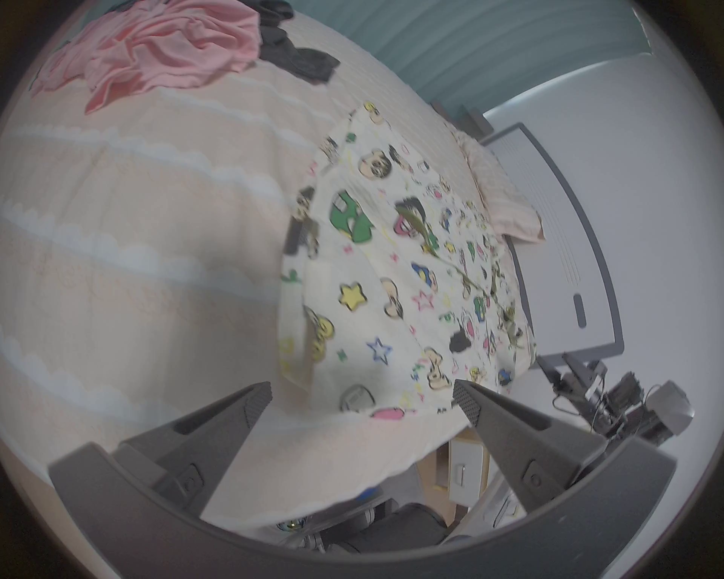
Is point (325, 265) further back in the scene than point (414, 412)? No
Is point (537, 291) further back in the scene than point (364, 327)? Yes
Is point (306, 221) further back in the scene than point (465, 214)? No
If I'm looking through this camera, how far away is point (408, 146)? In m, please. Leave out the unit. 0.308
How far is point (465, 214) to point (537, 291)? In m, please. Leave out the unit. 0.745
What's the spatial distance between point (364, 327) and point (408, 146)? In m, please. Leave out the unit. 0.346
